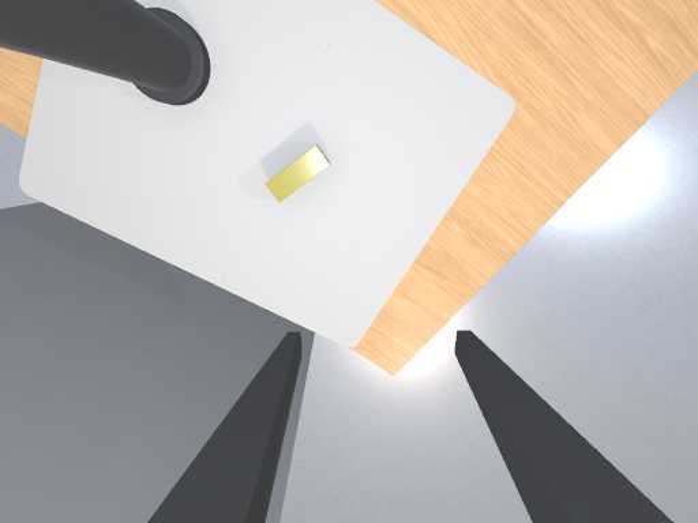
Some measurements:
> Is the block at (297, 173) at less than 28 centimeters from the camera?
no
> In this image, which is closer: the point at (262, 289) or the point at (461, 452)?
The point at (262, 289) is nearer.
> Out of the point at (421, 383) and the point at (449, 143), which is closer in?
The point at (449, 143).
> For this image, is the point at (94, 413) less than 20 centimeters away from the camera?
no
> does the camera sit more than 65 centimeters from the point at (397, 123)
no
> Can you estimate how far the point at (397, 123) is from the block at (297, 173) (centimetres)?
I'd say 13 centimeters.
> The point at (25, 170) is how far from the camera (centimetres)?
Approximately 39 centimeters.
